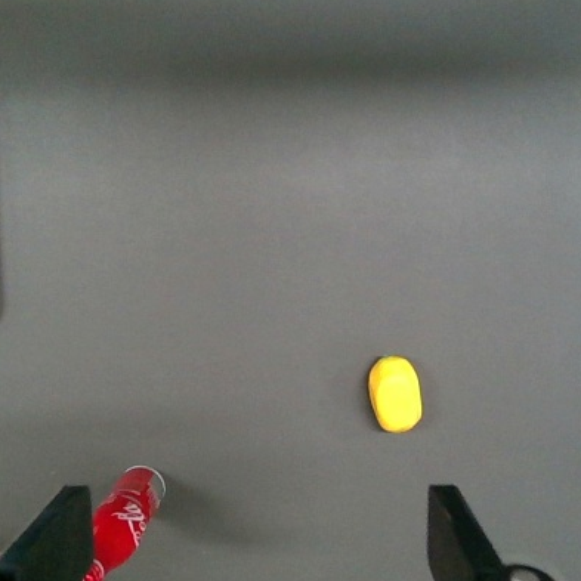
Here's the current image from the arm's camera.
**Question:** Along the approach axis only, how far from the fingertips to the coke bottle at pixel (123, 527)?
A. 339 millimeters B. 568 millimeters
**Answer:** A

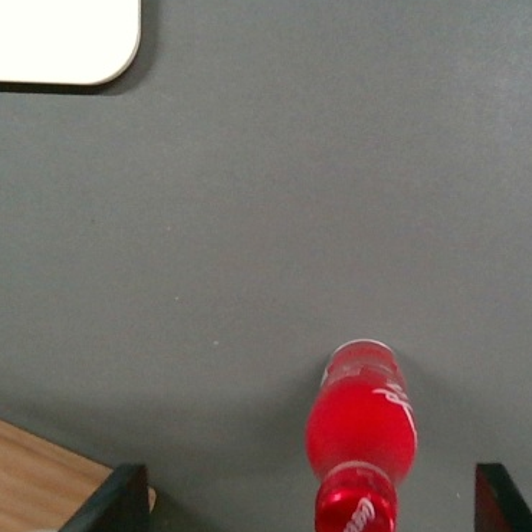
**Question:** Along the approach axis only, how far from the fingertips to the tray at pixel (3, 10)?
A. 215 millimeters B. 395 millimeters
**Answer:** A

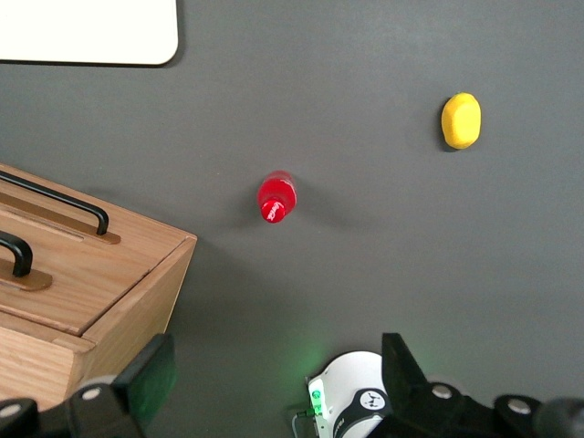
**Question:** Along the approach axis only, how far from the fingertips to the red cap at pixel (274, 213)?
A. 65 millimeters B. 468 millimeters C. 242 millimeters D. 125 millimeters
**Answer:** C

